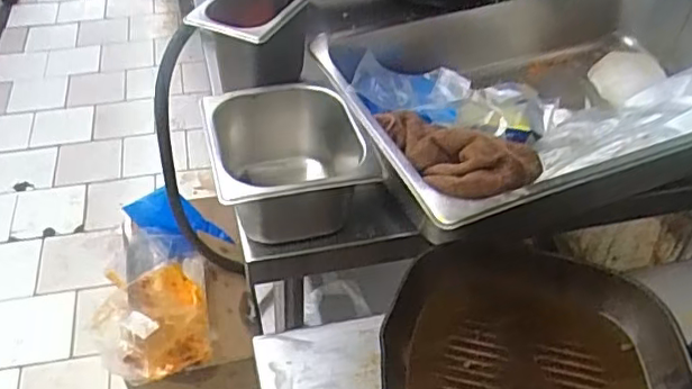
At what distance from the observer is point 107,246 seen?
1563 millimetres

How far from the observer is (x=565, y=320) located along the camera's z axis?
63.2 cm

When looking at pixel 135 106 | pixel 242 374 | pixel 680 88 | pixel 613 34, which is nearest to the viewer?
pixel 680 88

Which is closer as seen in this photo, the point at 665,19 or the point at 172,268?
the point at 665,19

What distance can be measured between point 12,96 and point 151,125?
726 mm

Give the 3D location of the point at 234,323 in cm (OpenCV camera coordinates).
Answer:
(-22.6, 25.9, 133.4)

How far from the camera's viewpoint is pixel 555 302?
0.644 metres

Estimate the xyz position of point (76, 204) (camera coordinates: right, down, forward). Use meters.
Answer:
(-0.821, 0.030, 1.962)

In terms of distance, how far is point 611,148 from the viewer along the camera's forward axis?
2.186 feet

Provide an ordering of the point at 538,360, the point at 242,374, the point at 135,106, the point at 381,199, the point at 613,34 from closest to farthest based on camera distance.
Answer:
the point at 538,360, the point at 381,199, the point at 613,34, the point at 242,374, the point at 135,106

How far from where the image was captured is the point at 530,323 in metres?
0.627

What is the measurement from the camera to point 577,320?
0.632 m

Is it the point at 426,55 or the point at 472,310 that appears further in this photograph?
the point at 426,55

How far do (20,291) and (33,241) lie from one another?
6.21 inches

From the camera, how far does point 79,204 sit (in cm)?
196.4

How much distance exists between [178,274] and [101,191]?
824 millimetres

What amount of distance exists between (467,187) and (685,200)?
12.02 inches

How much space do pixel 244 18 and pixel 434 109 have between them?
0.332 meters

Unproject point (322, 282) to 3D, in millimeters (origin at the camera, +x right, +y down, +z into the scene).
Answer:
(-54, 202, 1529)

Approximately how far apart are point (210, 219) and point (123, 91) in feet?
3.757

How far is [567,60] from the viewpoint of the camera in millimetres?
947

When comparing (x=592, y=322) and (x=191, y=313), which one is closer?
(x=592, y=322)

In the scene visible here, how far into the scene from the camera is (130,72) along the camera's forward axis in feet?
7.853
